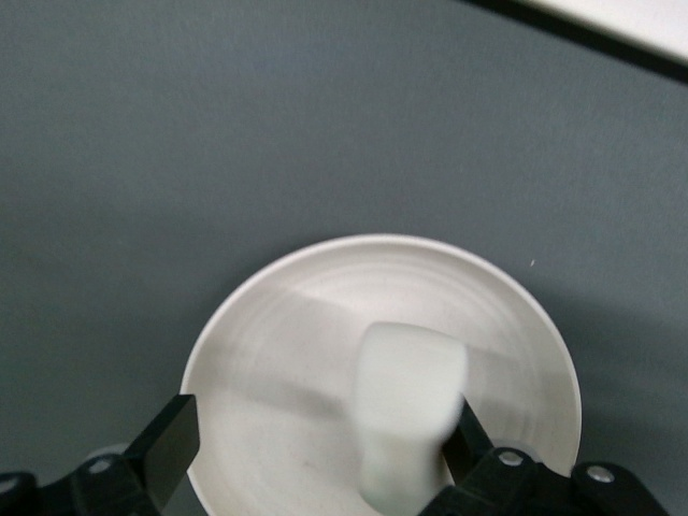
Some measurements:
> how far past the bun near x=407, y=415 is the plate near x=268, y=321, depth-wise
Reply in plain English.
Close to 7.6cm.
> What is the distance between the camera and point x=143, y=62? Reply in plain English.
It's 20.1cm away.
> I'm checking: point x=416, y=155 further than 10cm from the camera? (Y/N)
Y
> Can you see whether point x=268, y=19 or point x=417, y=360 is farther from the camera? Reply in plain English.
My answer is point x=268, y=19.
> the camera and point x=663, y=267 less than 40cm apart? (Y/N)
Y
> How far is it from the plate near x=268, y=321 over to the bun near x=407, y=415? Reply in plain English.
I get 9.9cm.
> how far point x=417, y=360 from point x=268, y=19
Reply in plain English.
The distance is about 17.0cm.
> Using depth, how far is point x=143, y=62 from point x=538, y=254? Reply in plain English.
Roughly 22.0cm in a straight line.
